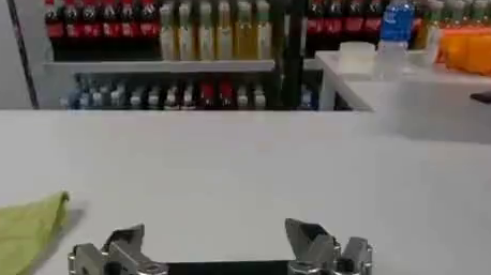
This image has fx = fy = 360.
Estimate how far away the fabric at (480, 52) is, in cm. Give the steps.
Real size ~ 9.7 cm
Endpoints: (479, 73), (482, 35)
Size in the image = sqrt((482 - 479)**2 + (73 - 35)**2) = 38 px
Depth = focal length * real size / size in the image = 360 * 9.7 / 38 = 91.9 cm
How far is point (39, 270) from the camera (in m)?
0.325
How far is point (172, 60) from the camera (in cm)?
135.2
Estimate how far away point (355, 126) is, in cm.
61.0
